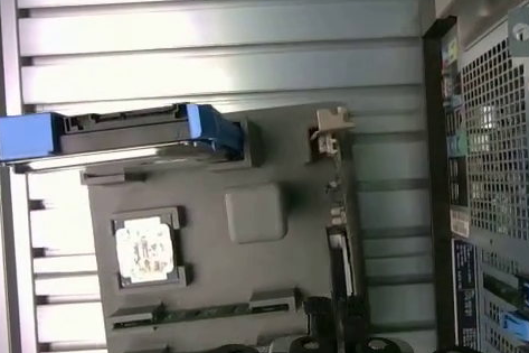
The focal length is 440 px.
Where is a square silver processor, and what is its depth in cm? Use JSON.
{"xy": [143, 240], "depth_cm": 34.3}
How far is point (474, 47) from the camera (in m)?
0.285
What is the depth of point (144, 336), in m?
0.356
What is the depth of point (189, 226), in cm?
35.5
